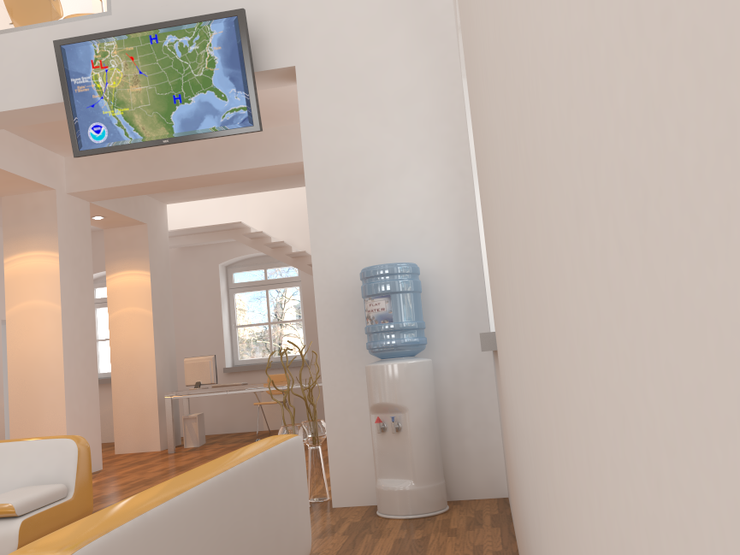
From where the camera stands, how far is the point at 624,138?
1.06 feet

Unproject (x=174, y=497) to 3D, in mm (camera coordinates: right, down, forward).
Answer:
(-449, 506, 1740)

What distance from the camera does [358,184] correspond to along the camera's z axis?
16.7 ft

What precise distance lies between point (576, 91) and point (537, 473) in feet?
3.07

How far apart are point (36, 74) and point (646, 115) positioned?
601 cm

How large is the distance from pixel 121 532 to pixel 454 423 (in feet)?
11.8

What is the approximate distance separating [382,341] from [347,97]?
68.6 inches

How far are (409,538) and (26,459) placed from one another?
82.1 inches

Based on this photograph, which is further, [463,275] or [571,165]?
[463,275]

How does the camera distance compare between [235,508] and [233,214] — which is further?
[233,214]

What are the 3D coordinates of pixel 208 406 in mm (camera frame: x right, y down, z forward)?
(-2503, 1999, 11694)

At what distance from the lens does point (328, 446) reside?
496 cm

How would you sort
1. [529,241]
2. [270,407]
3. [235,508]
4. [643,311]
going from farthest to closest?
[270,407] → [235,508] → [529,241] → [643,311]

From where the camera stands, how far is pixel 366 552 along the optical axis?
12.2ft

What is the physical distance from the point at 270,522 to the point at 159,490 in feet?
2.56

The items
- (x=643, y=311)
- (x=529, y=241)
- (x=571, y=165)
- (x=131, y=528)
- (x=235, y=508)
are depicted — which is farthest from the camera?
(x=235, y=508)

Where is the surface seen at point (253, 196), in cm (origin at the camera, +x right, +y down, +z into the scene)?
(-184, -128, 1191)

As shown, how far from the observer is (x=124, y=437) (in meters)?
9.84

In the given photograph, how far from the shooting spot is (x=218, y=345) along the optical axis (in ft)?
38.6

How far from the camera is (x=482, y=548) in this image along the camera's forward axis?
3.60 metres

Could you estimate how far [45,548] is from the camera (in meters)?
1.29

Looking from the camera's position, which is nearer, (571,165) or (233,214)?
(571,165)

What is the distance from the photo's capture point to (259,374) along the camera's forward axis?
11.6m
